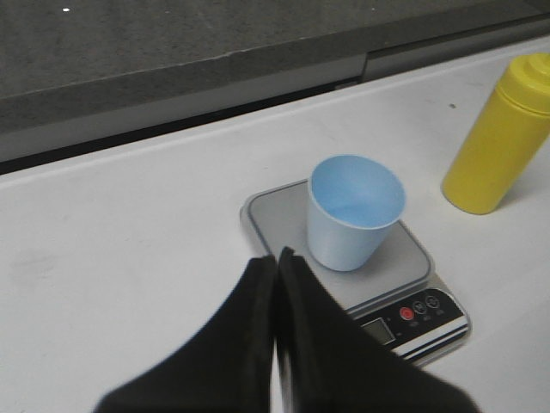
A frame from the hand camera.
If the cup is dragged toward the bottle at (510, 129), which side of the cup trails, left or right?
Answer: left
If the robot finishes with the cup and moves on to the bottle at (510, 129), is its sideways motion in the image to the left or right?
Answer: right
